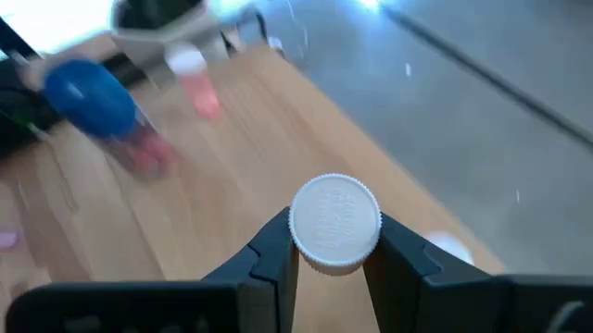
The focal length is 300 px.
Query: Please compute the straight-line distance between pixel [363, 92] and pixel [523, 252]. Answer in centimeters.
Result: 100.7 cm
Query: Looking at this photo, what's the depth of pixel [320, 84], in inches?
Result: 63.8 in
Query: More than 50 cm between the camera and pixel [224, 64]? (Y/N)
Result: N
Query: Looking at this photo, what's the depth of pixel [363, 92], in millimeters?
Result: 1592 mm
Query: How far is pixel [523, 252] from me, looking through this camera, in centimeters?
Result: 117.2 cm
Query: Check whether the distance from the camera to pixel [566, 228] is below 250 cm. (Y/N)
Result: Y
